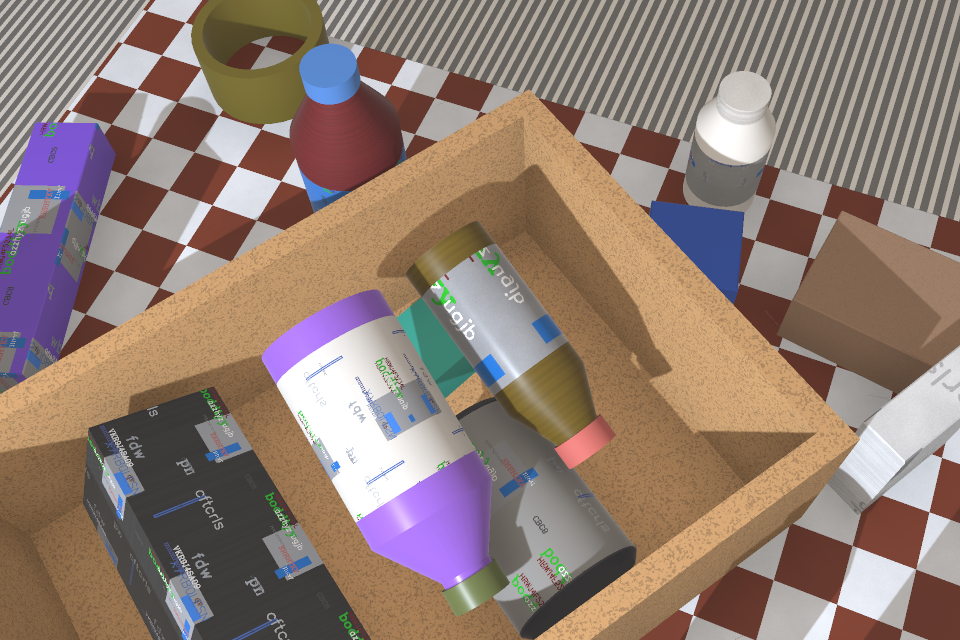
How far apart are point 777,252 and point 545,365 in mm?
229

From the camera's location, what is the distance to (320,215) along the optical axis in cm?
54.5

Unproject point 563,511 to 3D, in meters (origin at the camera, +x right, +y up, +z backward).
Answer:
(0.041, -0.095, -0.508)

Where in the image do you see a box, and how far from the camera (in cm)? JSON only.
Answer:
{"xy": [901, 435], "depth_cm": 50.8}

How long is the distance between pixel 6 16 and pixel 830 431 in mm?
1626

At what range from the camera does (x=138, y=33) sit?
77.8cm

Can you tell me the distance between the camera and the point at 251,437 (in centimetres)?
61.4

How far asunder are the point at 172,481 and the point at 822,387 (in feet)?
1.23

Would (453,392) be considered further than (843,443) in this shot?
Yes

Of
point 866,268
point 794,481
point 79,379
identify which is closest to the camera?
point 794,481

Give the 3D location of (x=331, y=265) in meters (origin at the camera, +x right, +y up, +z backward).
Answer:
(-0.082, 0.030, -0.567)

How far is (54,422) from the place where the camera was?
1.720 ft

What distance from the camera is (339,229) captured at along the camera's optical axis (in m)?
0.55

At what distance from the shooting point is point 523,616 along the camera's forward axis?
19.77 inches

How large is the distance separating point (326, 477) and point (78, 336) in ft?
0.64

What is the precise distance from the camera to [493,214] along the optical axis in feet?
2.07

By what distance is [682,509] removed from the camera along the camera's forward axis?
1.902ft

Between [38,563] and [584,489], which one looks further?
[38,563]
